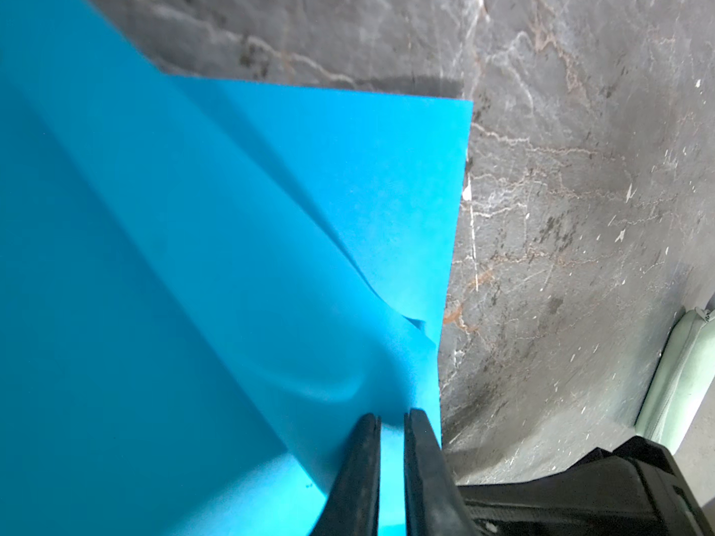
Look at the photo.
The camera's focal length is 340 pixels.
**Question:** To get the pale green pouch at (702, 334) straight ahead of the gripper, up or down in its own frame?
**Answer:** down

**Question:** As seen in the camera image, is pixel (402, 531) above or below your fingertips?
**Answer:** below

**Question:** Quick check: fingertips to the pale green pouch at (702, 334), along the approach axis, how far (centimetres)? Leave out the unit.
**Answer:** 22.0

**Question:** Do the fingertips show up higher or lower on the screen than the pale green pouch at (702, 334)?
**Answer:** lower

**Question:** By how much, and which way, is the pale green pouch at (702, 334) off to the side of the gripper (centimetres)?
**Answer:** 34.1 right

